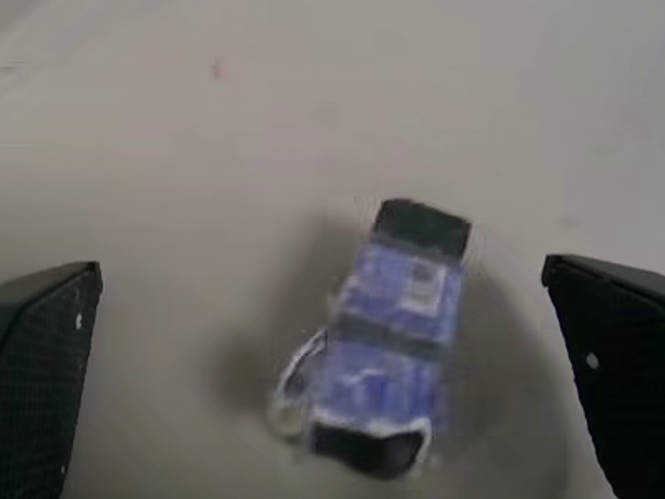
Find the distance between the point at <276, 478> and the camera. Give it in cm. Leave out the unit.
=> 8.9
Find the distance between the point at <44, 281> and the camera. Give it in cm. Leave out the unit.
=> 8.0
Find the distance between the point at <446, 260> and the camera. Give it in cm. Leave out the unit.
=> 10.1
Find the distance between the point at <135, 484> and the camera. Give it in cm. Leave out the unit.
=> 8.4
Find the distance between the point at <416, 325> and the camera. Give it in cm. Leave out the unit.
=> 9.2
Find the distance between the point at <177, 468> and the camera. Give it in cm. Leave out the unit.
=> 8.7
